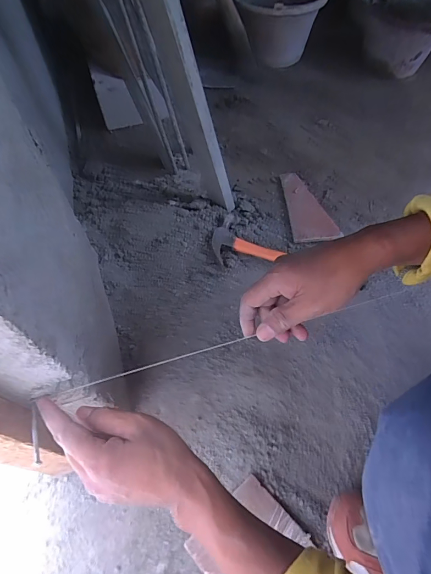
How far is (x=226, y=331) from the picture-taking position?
24.23 inches

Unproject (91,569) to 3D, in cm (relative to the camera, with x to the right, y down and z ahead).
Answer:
(-15.8, 36.1, 45.8)

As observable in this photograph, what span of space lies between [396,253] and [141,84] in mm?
571

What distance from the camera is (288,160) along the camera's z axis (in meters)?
0.853

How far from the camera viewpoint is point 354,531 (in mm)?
417

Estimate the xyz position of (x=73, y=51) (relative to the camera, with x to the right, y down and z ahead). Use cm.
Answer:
(-34.8, -58.1, 89.2)

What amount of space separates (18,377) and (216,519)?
21.0 centimetres

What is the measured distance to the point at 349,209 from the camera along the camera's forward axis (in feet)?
2.472

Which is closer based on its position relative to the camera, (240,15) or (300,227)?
(300,227)

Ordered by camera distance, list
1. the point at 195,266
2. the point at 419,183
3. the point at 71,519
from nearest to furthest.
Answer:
the point at 71,519 → the point at 195,266 → the point at 419,183

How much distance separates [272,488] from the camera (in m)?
0.486

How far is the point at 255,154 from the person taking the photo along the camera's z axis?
864 millimetres

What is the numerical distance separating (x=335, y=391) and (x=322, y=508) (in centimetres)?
16.4

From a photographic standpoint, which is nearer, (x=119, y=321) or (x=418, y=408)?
(x=418, y=408)

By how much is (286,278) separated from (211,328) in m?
0.296

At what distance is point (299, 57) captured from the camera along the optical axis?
3.344 ft

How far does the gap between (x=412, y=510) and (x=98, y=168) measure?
86.5 cm

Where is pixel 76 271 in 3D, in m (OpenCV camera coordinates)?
(-0.179, -0.020, 0.466)

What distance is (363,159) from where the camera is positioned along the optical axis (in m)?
0.845

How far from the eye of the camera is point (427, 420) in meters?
0.145

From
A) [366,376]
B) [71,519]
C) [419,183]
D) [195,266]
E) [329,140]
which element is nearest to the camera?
[71,519]

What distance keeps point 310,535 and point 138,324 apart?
39.7 centimetres

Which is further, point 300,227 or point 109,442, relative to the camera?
point 300,227
